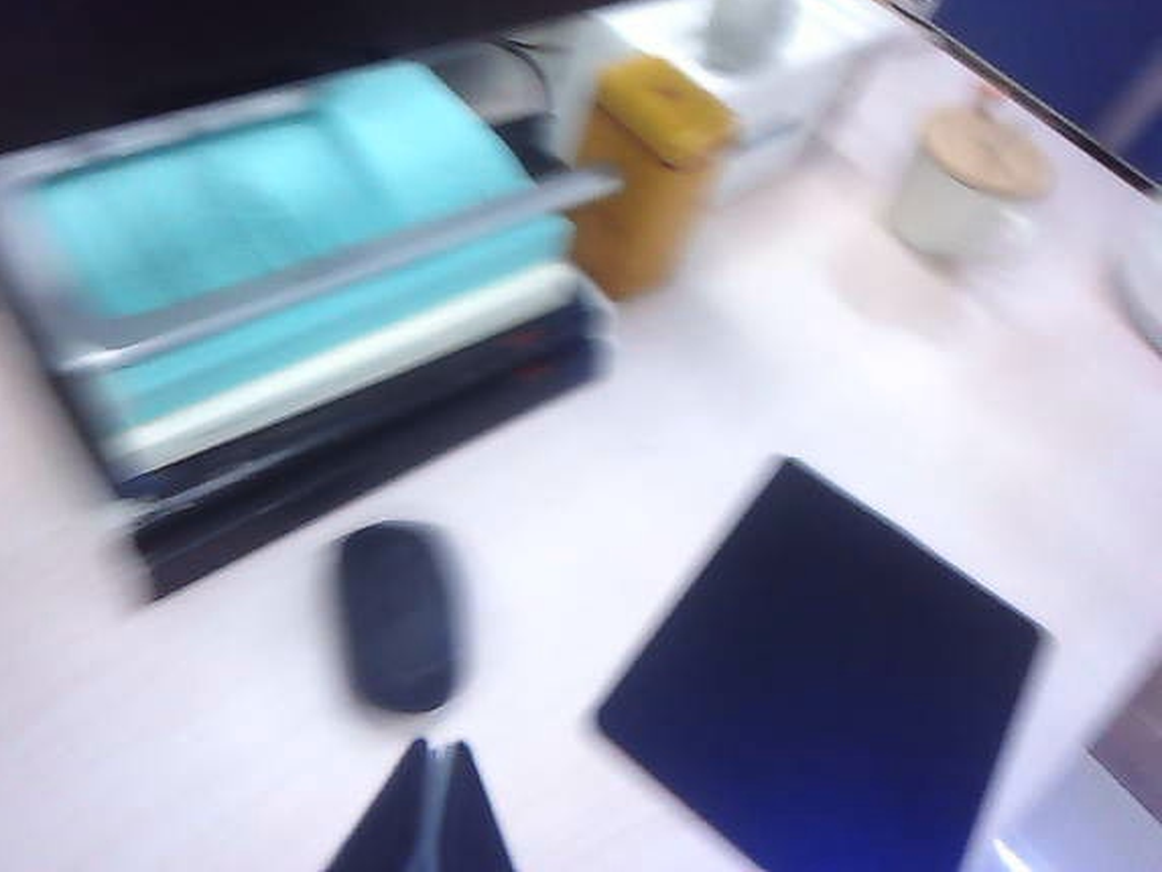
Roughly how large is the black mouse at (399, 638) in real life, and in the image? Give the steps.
Actual size ≈ 9.2 cm
Opposite edges: (385, 522), (409, 710)
Size in pixels = √((409 − 385)² + (710 − 522)²) = 190 px
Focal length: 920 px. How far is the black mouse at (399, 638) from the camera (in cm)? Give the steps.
Depth = focal length × actual size ÷ size in pixels = 920 × 9.2 ÷ 190 = 44.5 cm
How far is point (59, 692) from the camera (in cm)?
40.5
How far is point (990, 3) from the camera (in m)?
1.27
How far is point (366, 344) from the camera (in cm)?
47.0
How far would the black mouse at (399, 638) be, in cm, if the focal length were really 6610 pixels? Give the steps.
Depth = focal length × actual size ÷ size in pixels = 6610 × 9.2 ÷ 190 = 320.1 cm
